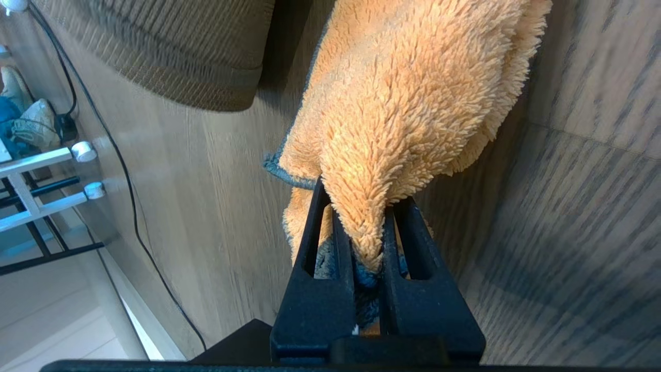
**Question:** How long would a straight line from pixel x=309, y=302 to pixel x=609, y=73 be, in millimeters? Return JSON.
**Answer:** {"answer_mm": 133}

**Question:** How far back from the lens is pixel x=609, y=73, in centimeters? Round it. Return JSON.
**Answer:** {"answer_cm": 12}

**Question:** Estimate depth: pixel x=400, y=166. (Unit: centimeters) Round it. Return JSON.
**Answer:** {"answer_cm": 9}

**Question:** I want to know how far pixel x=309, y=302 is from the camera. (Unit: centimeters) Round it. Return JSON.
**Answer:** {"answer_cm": 8}

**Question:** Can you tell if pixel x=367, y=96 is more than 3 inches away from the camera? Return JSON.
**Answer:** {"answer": true}

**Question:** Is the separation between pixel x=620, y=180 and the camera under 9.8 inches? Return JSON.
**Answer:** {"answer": true}

